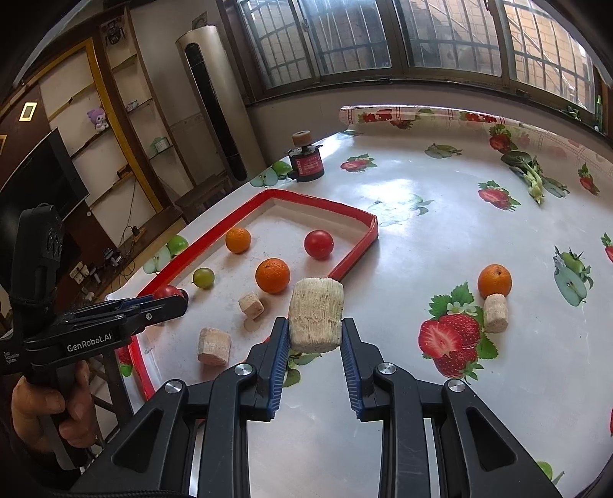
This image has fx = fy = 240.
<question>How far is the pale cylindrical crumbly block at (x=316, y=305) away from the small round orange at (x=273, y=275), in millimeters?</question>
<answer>119 mm</answer>
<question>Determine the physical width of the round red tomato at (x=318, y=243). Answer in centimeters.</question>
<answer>3.2 cm</answer>
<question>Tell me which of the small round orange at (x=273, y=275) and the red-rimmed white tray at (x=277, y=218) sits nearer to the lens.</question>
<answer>The small round orange</answer>
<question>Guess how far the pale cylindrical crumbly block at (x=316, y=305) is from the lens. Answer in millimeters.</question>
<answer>117 mm</answer>
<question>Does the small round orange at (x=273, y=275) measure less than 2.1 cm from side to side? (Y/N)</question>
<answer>N</answer>
